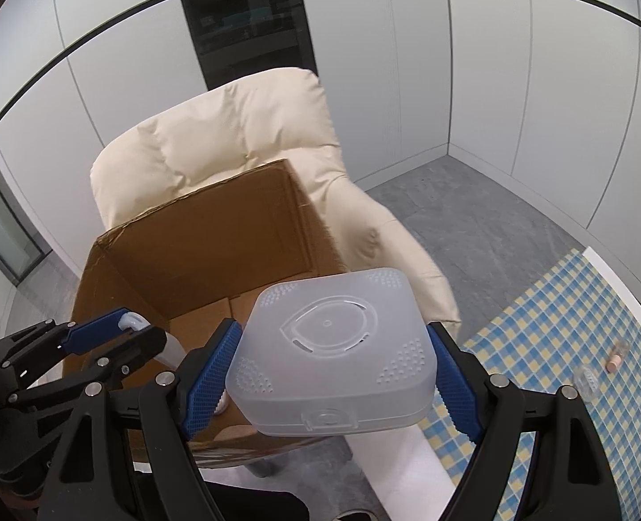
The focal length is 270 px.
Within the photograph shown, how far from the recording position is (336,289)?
129 millimetres

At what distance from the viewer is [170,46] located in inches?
19.98

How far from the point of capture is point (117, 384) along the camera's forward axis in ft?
0.320

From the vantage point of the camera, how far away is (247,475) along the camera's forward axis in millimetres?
603

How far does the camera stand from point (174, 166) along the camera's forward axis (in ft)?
1.500

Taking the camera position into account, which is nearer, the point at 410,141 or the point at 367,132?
the point at 367,132

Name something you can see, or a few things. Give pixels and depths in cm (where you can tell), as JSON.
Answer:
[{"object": "larger translucent square lidded box", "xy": [333, 361], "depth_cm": 9.6}, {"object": "small bottle", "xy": [614, 356]}, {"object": "blue-yellow checked cloth", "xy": [572, 325]}]

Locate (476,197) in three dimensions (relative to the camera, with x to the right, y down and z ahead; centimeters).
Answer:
(73.4, -29.2, 111.0)

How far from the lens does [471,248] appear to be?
3.076ft

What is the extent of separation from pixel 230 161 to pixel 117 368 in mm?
469

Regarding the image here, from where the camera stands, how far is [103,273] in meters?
0.287

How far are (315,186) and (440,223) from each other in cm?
76.2

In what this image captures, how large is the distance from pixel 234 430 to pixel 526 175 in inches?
55.14

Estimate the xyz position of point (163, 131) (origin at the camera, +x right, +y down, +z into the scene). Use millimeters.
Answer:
(-308, -246, 425)

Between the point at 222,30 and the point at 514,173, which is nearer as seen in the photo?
the point at 222,30

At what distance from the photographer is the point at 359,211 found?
39.3 cm

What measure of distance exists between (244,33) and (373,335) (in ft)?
2.923

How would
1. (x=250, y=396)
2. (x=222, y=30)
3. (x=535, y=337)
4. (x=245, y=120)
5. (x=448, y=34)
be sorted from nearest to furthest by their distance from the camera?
1. (x=250, y=396)
2. (x=535, y=337)
3. (x=245, y=120)
4. (x=222, y=30)
5. (x=448, y=34)
